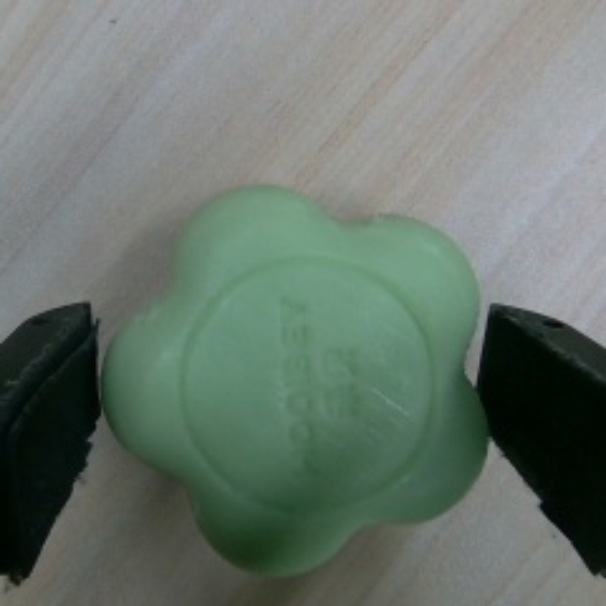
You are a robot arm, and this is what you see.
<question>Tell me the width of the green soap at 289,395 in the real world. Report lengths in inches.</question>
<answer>about 2.3 inches</answer>
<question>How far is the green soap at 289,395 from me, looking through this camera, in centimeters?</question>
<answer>about 8.3 centimeters</answer>
